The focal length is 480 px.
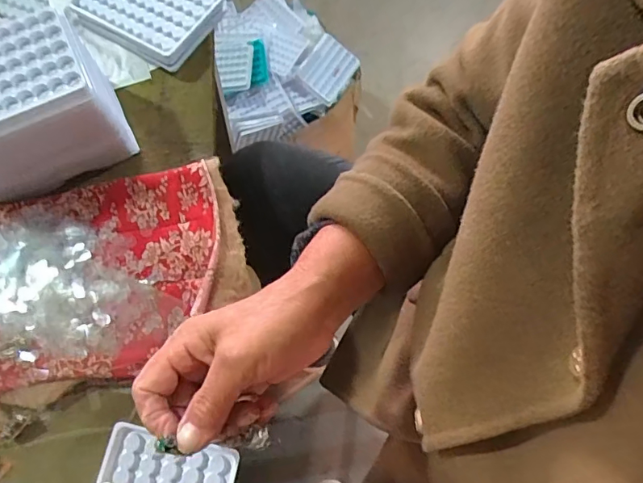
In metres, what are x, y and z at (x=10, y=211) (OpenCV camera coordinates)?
(-0.255, -0.025, 0.370)

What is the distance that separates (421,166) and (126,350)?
24.9 cm

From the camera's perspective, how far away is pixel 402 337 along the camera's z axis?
1.394ft

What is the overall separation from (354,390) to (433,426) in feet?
0.717

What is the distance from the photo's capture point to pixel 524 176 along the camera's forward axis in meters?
0.220

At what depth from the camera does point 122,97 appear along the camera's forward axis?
0.438m

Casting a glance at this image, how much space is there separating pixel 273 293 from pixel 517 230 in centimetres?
13.4

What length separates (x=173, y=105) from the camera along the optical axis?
17.34 inches

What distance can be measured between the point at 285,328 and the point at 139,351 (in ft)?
0.463

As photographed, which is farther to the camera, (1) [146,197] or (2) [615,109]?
(1) [146,197]

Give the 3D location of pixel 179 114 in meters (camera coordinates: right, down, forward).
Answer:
(-0.133, -0.118, 0.436)

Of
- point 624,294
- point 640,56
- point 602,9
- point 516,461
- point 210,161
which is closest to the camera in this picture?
point 640,56

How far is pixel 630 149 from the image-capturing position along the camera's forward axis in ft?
0.504

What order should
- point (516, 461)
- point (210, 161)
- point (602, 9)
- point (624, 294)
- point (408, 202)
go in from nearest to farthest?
point (624, 294) < point (602, 9) < point (516, 461) < point (408, 202) < point (210, 161)

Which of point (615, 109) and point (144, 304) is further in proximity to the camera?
point (144, 304)

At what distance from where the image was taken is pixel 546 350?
0.746 feet

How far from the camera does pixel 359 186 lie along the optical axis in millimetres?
318

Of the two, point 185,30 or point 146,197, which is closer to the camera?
point 146,197

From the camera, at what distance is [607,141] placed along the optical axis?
0.157 meters

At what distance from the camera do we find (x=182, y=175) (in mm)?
392

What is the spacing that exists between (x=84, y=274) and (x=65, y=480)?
0.150 m

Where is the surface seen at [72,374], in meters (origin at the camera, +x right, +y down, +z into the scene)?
(-0.183, 0.097, 0.332)

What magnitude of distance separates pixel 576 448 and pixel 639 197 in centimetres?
12.3
